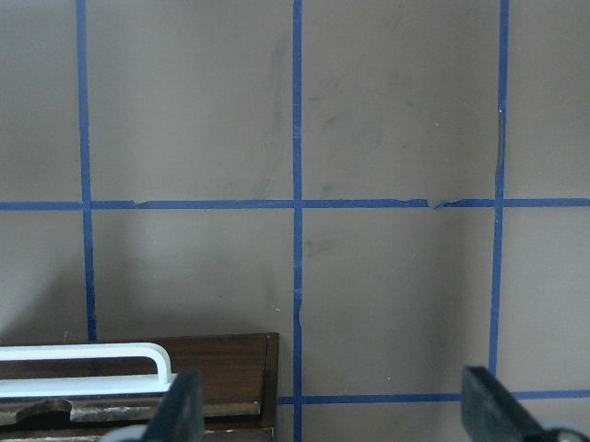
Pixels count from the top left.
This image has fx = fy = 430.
(1) What lateral correction lines the TCP up with the handle?
(A) right 14.7 cm
(B) left 14.7 cm
Solution: B
(2) I'd like to know the vertical offset, gripper frame, from my fingers' line to the handle.
(A) up 8.8 cm
(B) down 8.8 cm
Solution: B
(3) Along the tool's pointing axis, how far past the tip is the handle?
(A) 3.2 cm
(B) 5.7 cm
(C) 10.0 cm
(D) 17.6 cm
Solution: D
